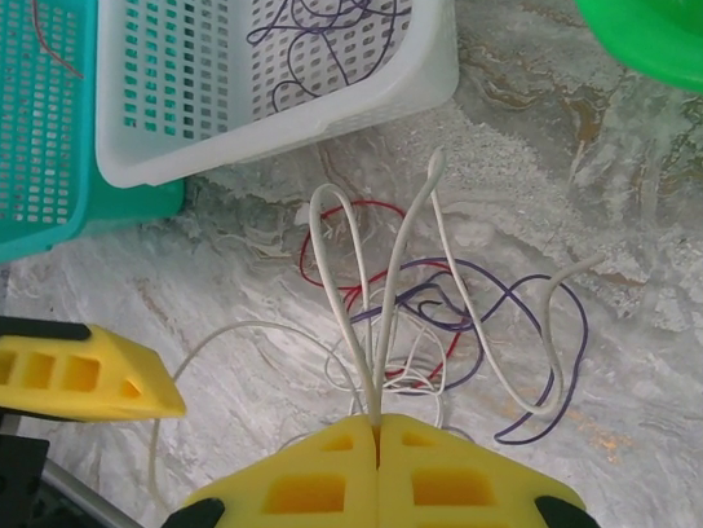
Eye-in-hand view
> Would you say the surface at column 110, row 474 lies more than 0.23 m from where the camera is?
Yes.
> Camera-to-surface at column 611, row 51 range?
Around 0.164 m.
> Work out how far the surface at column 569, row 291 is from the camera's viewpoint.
Around 0.257 m.
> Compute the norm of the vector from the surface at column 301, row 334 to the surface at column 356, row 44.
Around 0.207 m.
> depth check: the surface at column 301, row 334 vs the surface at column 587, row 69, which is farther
The surface at column 301, row 334.
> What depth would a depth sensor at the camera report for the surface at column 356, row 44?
Around 0.345 m.
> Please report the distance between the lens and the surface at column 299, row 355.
Around 0.367 m.
